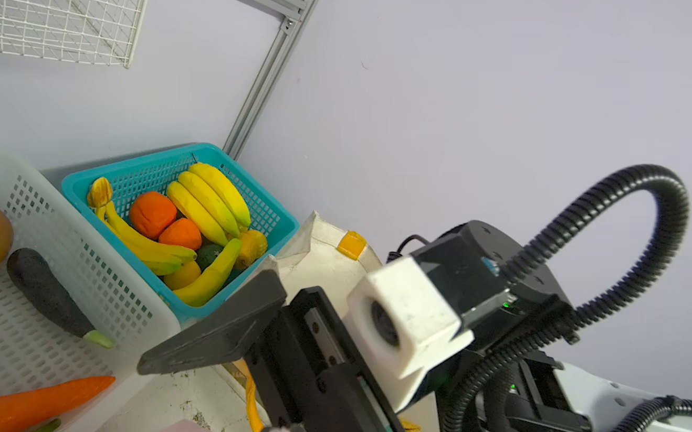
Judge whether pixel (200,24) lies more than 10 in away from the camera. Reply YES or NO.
YES
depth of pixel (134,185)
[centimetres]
54.3 cm
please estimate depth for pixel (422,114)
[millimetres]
664 mm
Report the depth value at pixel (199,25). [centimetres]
54.8 cm
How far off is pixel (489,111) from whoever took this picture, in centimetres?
62.6 cm
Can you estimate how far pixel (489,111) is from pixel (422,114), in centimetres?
10.2 cm
